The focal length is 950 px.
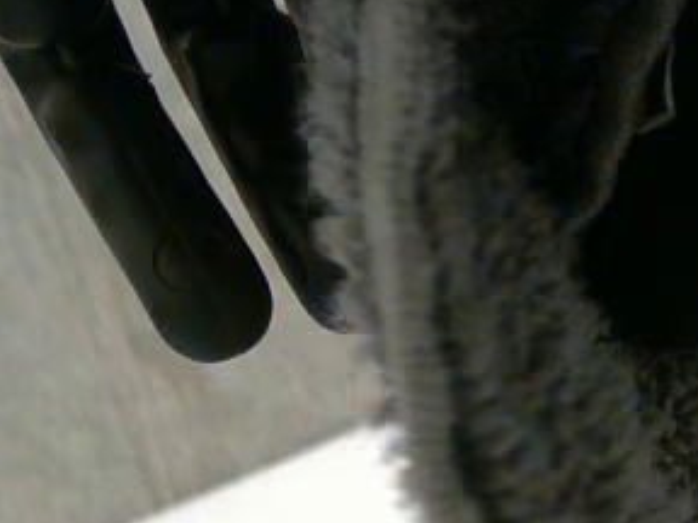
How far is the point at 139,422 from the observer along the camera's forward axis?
26.37 inches

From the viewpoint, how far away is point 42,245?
64.6 cm

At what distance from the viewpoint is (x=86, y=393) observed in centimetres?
65.6

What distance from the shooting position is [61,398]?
2.132 feet

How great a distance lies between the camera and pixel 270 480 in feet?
2.195

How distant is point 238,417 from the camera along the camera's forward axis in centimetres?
69.8

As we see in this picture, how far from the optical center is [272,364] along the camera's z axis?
709mm

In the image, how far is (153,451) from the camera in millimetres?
673

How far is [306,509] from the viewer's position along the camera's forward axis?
0.588 metres
